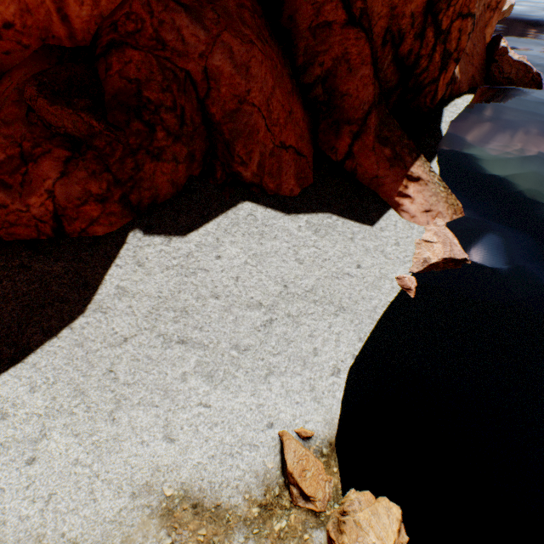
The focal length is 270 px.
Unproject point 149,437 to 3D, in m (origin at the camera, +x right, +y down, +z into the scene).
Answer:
(-2.71, 3.64, 5.99)

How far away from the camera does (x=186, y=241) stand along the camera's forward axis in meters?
8.27

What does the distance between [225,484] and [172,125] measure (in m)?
9.61

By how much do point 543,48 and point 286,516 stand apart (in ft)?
173

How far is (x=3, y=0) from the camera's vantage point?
7.85 meters

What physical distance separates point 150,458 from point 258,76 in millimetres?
11527

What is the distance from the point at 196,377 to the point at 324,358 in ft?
11.8

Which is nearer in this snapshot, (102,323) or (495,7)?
(102,323)

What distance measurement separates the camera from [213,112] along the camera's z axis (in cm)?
905

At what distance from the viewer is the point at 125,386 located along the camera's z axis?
6465 millimetres

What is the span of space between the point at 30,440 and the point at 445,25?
80.5 ft

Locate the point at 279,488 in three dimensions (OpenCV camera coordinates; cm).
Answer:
(16, 478, 602)

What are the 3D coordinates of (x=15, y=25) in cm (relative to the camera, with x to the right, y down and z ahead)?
(-782, -751, 830)

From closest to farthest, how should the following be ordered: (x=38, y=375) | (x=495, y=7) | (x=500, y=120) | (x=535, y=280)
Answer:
(x=38, y=375)
(x=535, y=280)
(x=500, y=120)
(x=495, y=7)

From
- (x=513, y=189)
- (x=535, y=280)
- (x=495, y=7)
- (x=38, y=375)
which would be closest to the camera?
(x=38, y=375)

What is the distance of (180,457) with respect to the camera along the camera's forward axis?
589 cm

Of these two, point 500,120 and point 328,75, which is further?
point 500,120

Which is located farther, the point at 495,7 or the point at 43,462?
the point at 495,7

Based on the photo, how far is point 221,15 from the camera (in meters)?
9.15

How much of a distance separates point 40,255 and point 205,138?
605 cm

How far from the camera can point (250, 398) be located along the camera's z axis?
684 cm

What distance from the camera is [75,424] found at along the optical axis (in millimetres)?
5934

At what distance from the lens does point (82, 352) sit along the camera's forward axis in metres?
6.71
